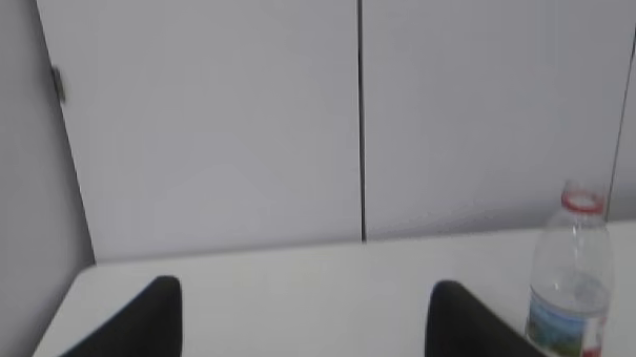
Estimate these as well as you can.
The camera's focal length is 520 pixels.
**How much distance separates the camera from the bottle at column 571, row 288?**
Roughly 42.0 centimetres from the viewpoint.

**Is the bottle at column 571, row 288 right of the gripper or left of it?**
It's right for the bottle at column 571, row 288.

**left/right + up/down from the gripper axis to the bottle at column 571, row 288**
The gripper should go 21.5 centimetres to the right and 17.0 centimetres down.

